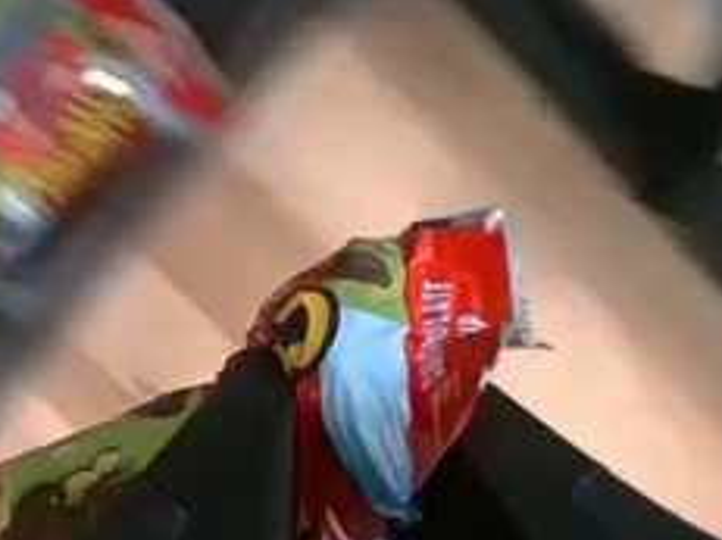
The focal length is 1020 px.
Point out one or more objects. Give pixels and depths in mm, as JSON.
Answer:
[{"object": "red-and-green granola bar", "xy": [364, 382], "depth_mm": 92}]

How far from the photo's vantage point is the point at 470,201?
256 millimetres

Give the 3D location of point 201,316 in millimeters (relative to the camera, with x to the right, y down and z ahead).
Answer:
(-40, 11, 250)

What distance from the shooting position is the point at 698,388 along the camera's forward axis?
27.4cm

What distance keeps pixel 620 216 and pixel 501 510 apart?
0.202 m

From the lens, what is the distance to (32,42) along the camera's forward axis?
0.685 feet

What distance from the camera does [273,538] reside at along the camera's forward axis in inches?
2.69

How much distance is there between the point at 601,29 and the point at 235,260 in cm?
10.2

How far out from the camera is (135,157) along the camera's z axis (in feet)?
0.733

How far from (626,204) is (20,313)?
0.495 feet

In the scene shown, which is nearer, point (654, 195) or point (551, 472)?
point (551, 472)

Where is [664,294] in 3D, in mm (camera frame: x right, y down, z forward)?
(76, 6, 269)

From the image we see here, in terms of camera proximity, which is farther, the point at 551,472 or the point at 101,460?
the point at 101,460

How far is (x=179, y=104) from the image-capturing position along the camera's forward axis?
222 millimetres

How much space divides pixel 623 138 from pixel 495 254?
0.498 feet

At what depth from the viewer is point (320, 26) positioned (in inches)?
9.33

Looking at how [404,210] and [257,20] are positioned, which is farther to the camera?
[404,210]

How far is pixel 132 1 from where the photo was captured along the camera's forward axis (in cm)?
21.4
